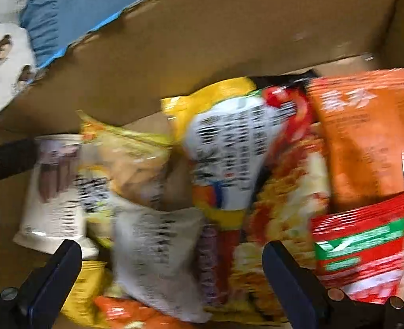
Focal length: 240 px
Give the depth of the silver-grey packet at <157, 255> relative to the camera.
0.123 m from the camera.
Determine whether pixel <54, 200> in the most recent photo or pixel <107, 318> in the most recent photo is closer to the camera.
Pixel <107, 318> in the most recent photo is in front.
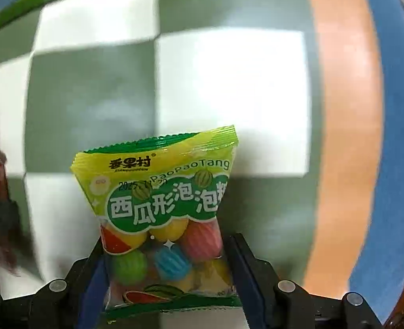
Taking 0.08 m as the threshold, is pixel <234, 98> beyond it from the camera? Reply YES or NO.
YES
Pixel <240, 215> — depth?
0.117 m or so.
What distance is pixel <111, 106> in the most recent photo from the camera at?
I'd say 0.111 m.
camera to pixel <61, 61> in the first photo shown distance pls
0.104 m, roughly.
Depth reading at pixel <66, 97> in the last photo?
Pixel <66, 97> in the last photo sits about 0.111 m away.
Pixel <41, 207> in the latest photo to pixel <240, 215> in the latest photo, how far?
Estimated: 0.109 m.
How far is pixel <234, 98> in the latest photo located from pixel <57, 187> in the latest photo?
~0.102 m
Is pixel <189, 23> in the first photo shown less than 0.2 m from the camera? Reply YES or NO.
YES
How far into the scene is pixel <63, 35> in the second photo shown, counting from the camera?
0.112 m.
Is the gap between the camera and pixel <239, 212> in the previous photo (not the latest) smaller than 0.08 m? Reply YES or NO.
NO
